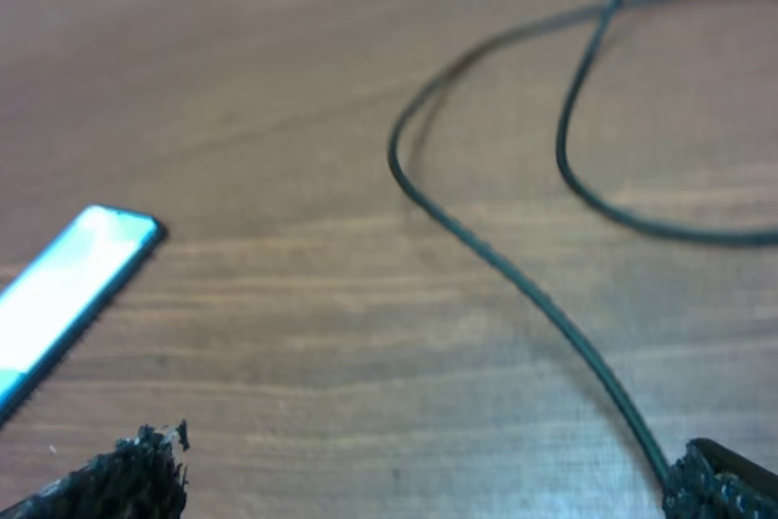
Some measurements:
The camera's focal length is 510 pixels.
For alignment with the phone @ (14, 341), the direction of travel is left.
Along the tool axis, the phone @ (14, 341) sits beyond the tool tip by 14.8 cm.
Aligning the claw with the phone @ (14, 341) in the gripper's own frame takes 21.8 cm left and 6.6 cm down.
